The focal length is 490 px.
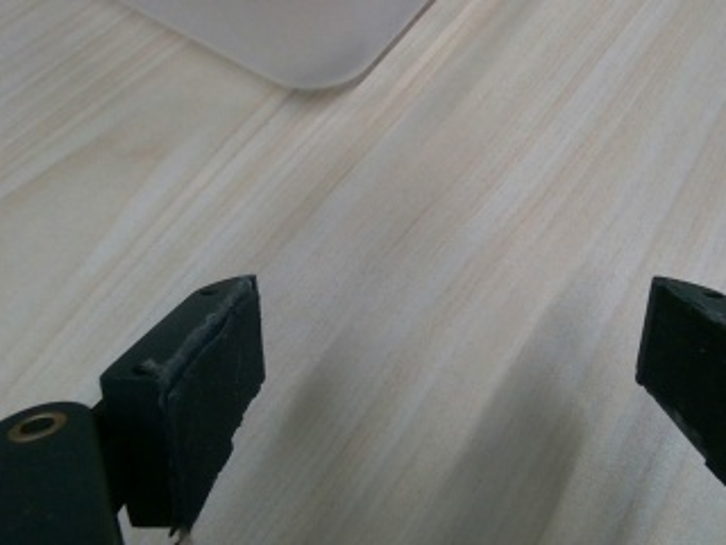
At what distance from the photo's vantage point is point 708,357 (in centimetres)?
7.3

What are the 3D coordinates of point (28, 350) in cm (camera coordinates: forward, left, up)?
(13.1, 8.4, -2.0)

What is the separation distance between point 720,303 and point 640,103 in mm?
100

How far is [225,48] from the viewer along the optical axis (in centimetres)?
16.6

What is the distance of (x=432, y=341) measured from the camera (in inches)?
4.92

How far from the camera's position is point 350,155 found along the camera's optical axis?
0.490 feet

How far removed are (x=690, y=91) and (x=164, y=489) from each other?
7.11 inches

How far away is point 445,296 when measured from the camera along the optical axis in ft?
0.425

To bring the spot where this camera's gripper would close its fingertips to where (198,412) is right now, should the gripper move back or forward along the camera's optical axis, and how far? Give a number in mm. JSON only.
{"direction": "back", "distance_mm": 39}

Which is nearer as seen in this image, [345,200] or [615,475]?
[615,475]

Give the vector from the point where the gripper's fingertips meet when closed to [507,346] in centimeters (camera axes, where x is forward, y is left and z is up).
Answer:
(1.1, -1.7, -1.1)

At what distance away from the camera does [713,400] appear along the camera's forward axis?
73 millimetres

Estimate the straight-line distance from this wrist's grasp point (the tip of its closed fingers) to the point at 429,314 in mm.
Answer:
16

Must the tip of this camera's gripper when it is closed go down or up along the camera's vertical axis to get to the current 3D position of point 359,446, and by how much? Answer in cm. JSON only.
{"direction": "down", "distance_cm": 3.3}

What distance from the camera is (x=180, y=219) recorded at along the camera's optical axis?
144mm

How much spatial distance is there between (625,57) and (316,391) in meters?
0.147

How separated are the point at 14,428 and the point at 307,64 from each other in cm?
13.1

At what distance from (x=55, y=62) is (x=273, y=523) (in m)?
0.160

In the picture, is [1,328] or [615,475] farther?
[1,328]

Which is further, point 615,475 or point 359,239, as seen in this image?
point 359,239

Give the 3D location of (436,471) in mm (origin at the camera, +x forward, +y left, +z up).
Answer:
(113, -17, -46)

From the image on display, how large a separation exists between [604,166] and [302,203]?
0.297ft

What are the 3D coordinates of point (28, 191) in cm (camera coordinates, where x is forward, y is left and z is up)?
(15.1, 9.6, 2.3)

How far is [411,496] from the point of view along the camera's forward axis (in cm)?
11.1

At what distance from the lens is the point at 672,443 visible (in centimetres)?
11.1
